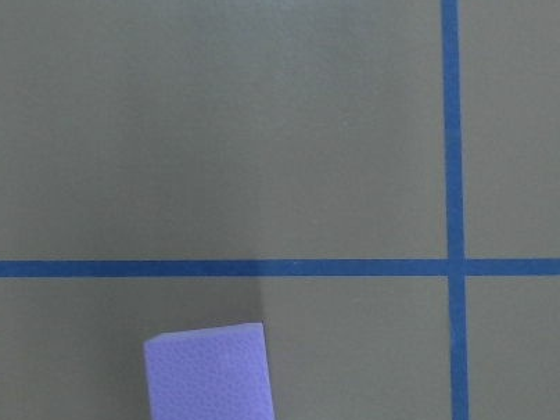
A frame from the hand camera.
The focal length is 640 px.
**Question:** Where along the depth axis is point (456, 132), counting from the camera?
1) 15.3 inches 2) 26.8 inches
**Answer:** 1

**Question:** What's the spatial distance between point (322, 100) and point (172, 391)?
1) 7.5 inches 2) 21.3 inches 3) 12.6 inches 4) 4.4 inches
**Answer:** 1

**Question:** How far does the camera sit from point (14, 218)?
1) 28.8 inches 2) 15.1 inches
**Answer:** 2

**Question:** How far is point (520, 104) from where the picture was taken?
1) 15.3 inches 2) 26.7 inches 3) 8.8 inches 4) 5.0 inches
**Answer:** 1

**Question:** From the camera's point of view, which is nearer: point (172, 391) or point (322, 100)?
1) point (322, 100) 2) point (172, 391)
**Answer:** 2

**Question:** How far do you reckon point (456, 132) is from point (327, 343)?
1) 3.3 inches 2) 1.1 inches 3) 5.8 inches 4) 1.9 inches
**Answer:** 3

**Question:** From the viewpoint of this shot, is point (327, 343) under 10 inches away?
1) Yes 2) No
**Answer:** 2

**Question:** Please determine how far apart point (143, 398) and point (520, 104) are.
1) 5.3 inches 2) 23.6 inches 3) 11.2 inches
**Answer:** 3

